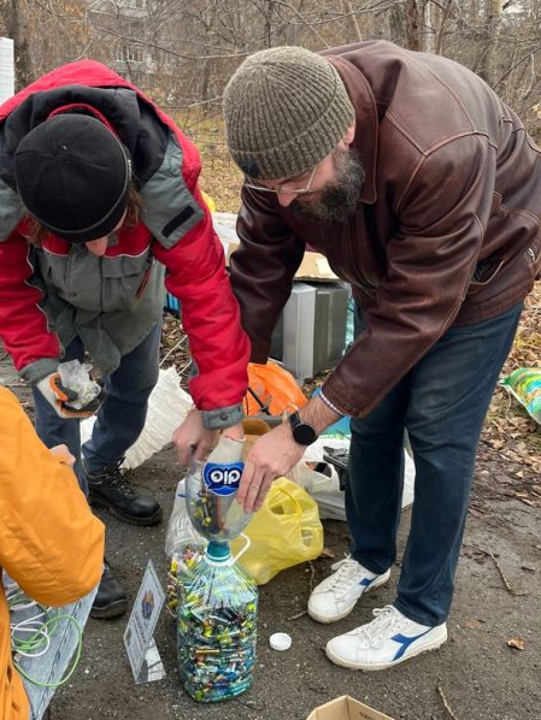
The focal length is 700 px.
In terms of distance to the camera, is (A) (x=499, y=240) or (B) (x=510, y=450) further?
(B) (x=510, y=450)

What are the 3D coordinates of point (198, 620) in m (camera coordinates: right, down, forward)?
(-0.20, 0.73, 1.98)

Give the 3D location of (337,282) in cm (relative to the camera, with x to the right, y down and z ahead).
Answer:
(41, -48, 434)

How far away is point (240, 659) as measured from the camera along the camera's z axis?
2080 mm

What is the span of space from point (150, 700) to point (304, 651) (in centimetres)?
52

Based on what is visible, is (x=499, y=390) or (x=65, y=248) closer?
(x=65, y=248)

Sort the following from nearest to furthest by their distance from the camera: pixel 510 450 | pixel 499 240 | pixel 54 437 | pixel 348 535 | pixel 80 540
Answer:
pixel 80 540
pixel 499 240
pixel 54 437
pixel 348 535
pixel 510 450

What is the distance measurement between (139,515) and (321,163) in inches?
71.0

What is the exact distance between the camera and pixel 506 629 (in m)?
2.49

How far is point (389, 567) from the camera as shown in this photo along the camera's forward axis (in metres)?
2.58

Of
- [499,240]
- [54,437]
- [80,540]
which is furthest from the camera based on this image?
[54,437]

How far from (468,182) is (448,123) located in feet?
0.47

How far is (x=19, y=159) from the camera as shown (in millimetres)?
1498

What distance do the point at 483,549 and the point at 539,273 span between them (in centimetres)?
134

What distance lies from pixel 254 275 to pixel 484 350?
0.72 metres

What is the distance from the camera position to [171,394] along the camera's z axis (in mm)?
3313

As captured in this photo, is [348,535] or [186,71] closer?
[348,535]

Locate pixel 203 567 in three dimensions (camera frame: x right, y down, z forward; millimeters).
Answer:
(-196, 601, 2039)

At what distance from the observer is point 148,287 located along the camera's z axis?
2.27 meters

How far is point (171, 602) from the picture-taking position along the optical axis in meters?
2.34

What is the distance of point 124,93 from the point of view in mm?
1708

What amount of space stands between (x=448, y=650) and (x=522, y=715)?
29 centimetres

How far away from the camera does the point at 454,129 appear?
1.61 m
